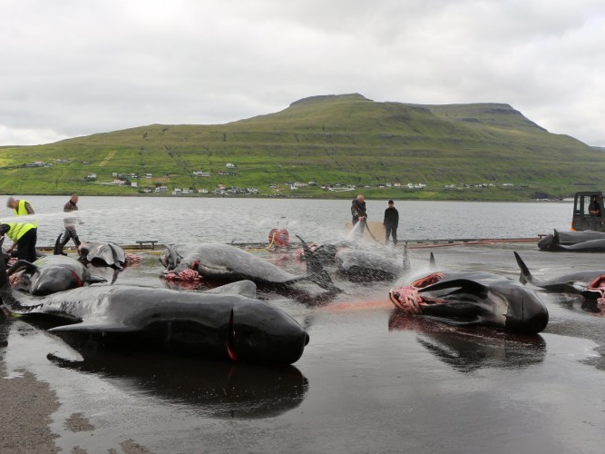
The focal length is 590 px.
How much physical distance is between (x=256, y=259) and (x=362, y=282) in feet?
10.5

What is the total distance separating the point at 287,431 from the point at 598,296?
36.4 feet

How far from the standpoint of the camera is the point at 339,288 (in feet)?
51.3

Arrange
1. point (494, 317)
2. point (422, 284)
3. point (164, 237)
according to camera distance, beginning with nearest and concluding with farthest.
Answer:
point (494, 317) → point (422, 284) → point (164, 237)

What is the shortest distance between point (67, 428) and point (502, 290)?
7.92 meters

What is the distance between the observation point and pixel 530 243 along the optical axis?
36.3m

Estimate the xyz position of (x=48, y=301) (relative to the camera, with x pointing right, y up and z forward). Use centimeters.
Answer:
(-484, -143, 1118)

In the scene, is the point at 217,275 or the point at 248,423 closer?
the point at 248,423

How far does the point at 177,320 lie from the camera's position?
341 inches

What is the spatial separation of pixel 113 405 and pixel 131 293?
122 inches

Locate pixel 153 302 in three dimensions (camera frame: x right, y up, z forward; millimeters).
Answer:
(-2293, -1169, 9036)

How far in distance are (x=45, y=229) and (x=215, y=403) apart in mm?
61463

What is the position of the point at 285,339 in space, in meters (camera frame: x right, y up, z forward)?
(-0.23, -1.52, 7.92)

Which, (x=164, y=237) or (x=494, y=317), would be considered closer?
(x=494, y=317)

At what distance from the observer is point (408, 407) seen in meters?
6.60

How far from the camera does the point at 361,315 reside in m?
12.2

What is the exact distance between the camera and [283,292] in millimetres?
14753

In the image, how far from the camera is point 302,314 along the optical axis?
476 inches

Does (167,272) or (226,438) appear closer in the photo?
(226,438)

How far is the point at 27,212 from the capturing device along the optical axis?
18.5 meters

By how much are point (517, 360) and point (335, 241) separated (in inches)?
462

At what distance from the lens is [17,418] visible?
20.2 feet

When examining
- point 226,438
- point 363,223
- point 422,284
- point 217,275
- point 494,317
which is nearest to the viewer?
point 226,438
